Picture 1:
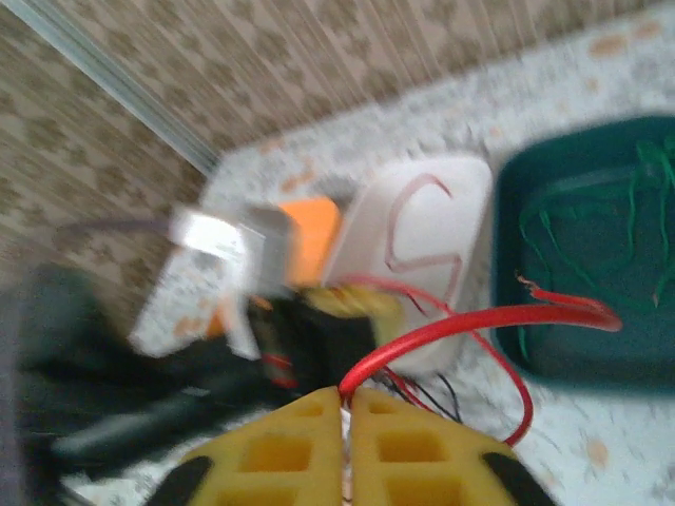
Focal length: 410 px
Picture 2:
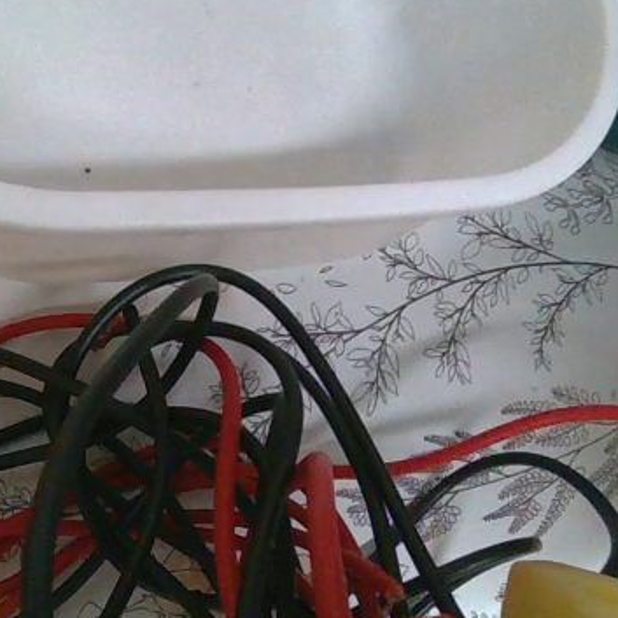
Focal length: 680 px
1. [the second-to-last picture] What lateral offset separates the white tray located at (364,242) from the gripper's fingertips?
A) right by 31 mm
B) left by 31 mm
A
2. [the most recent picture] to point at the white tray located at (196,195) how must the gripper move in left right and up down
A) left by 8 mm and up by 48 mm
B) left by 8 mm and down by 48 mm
A
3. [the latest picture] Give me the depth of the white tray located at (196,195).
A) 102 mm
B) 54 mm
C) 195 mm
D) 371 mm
A
